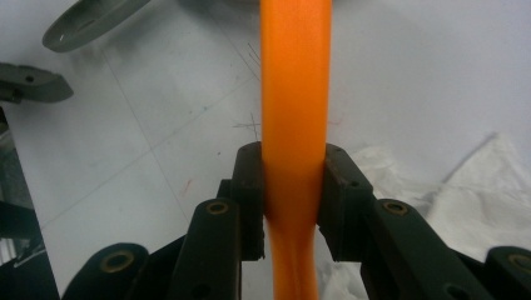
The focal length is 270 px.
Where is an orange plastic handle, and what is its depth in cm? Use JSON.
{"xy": [296, 19], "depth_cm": 7.8}
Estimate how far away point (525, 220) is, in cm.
13.6
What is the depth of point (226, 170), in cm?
18.0
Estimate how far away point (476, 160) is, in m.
0.147
